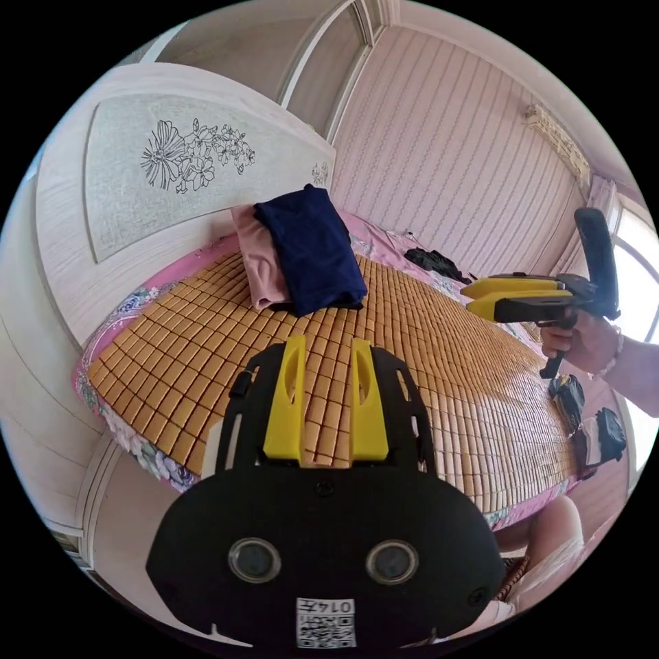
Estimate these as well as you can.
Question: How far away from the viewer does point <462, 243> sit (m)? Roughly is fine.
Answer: ~1.83 meters.

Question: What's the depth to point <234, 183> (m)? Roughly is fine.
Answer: ~0.54 meters.

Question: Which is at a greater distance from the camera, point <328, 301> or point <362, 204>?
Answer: Point <362, 204>.

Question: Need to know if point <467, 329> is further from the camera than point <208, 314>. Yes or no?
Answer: Yes.

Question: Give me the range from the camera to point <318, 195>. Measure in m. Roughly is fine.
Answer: ~0.54 meters.

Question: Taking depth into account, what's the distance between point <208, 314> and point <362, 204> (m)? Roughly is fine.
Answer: ~2.17 meters.

